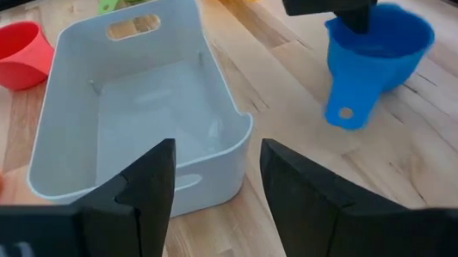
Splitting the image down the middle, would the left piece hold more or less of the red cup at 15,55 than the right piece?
more
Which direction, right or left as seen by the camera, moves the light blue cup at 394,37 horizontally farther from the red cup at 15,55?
right
